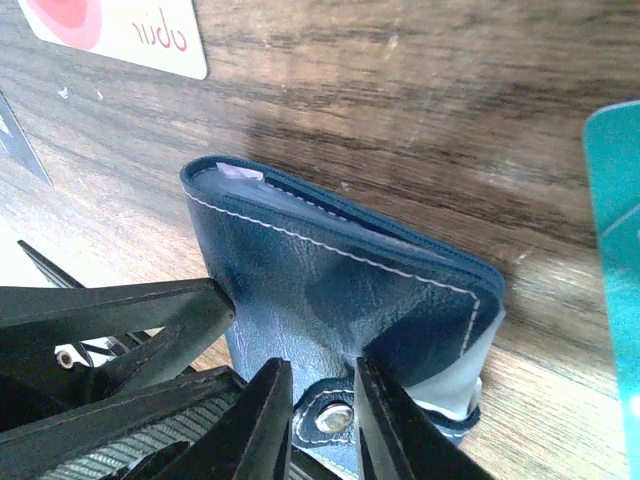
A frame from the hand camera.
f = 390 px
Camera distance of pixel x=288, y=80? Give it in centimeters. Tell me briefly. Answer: Approximately 7.7 cm.
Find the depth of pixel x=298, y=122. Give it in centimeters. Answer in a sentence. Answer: The camera is 8.2 cm from pixel x=298, y=122.
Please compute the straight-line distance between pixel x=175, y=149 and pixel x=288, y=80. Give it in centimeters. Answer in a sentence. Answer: That's roughly 5.7 cm.
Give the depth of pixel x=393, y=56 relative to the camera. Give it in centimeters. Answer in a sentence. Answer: It's roughly 6.1 cm from the lens.
